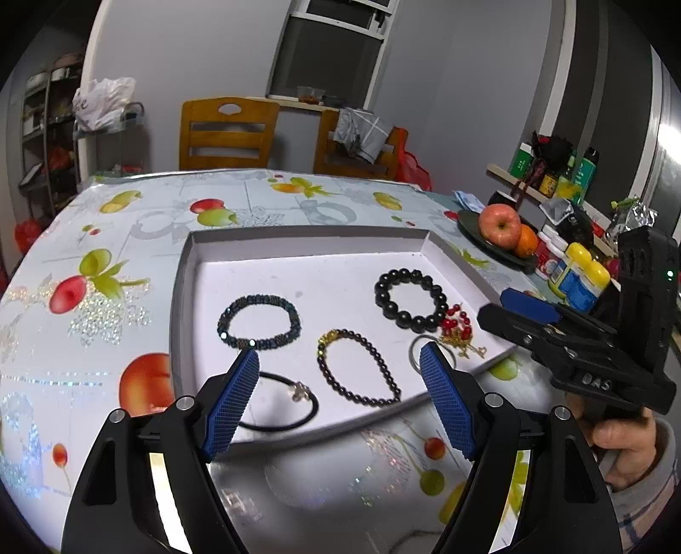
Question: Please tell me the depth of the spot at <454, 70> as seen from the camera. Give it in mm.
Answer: 973 mm

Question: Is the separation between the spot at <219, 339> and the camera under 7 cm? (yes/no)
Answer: No

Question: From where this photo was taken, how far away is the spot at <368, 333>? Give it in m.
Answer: 0.218 m

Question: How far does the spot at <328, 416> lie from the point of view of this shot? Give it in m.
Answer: 0.151 m

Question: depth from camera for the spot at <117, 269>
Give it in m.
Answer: 0.195 m

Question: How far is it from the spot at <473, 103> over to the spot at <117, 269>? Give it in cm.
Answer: 141.9 cm

